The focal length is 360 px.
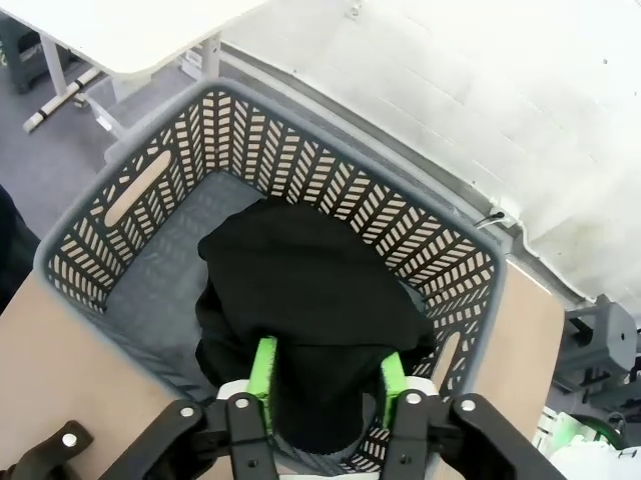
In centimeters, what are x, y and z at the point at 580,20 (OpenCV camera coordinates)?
(82.4, -70.2, 75.9)

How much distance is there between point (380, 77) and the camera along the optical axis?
4.591 ft

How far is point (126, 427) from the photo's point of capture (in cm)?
26.4

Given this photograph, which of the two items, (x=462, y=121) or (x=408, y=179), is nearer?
(x=462, y=121)

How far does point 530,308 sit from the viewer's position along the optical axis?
1.381ft

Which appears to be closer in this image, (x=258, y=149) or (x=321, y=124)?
(x=258, y=149)

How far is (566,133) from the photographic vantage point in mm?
1091

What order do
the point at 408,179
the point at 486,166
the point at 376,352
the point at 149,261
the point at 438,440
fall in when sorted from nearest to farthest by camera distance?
1. the point at 438,440
2. the point at 376,352
3. the point at 149,261
4. the point at 486,166
5. the point at 408,179

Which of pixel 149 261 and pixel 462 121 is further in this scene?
pixel 462 121

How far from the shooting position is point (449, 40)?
110.5cm

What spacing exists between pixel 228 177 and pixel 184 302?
0.479ft

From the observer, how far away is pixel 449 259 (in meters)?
0.319

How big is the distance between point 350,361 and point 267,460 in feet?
0.205

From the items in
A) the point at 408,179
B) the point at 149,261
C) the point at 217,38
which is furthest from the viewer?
the point at 408,179

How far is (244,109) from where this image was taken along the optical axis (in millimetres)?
296

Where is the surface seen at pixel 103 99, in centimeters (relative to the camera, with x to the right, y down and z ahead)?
(-96.6, -64.3, 133.1)

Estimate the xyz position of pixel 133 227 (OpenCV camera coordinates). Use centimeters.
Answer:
(-16.6, -1.4, 29.5)

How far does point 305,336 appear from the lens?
0.460ft

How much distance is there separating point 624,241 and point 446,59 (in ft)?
3.582

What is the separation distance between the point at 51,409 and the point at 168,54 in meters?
0.494

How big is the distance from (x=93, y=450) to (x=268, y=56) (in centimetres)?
175.9

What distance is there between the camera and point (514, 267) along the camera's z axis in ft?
1.439

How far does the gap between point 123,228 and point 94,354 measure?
0.409 ft
